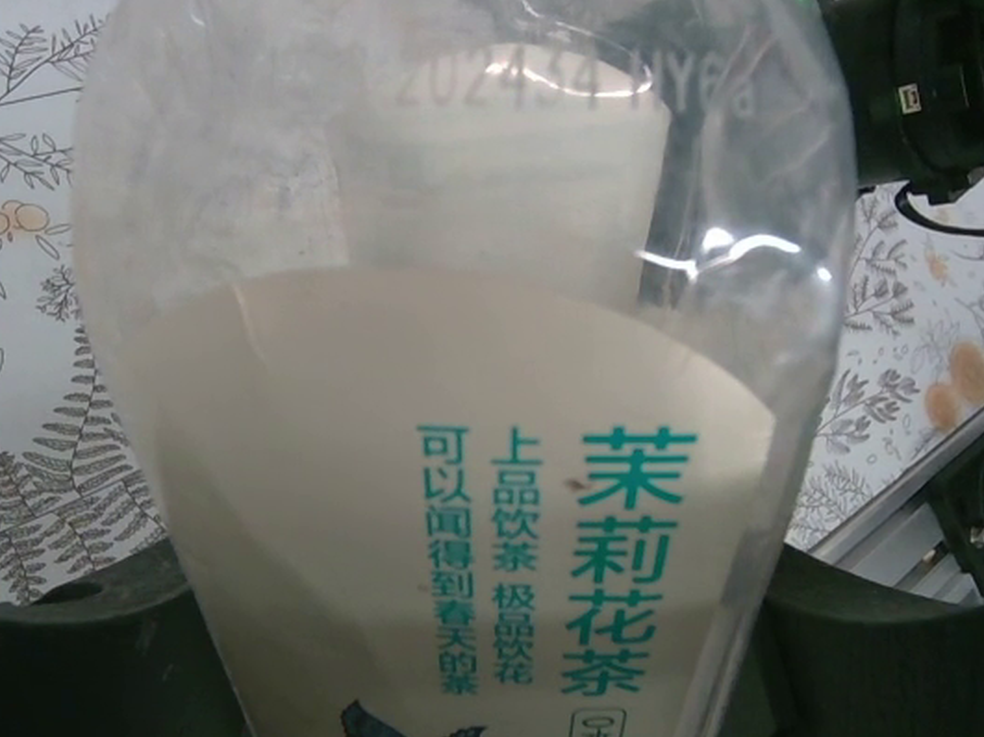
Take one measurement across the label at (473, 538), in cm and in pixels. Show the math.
Actual span ≈ 5.5 cm
Endpoints: (173, 538), (740, 538)
Apparent span = 740 − 173 = 567 px
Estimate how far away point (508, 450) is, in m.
0.061
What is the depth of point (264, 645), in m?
0.075
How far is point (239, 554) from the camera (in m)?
0.070
